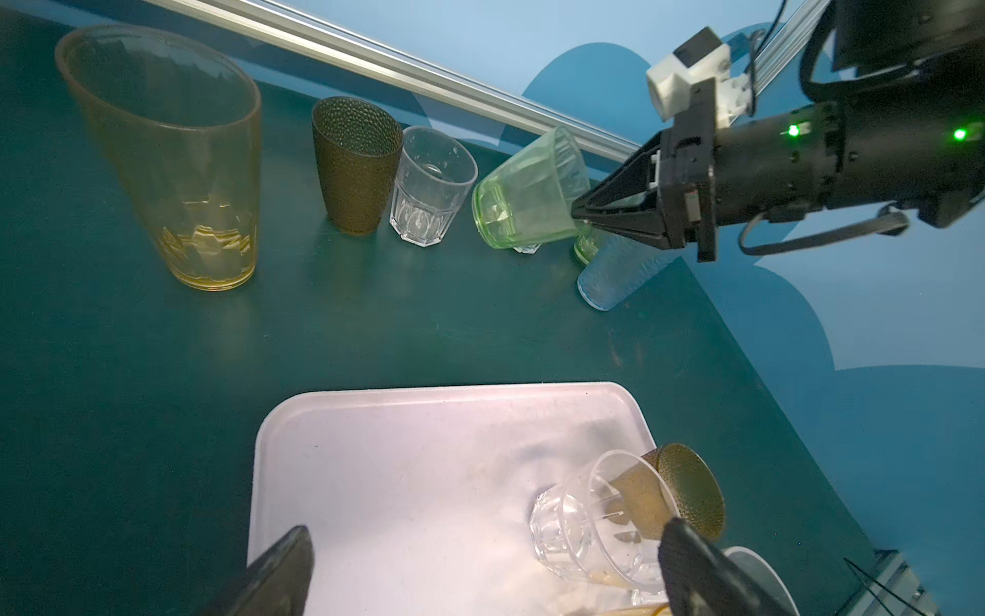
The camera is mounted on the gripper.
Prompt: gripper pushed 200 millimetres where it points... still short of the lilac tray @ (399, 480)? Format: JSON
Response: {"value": false}

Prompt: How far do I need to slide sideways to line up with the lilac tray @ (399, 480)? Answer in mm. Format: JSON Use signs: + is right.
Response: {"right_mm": -63}

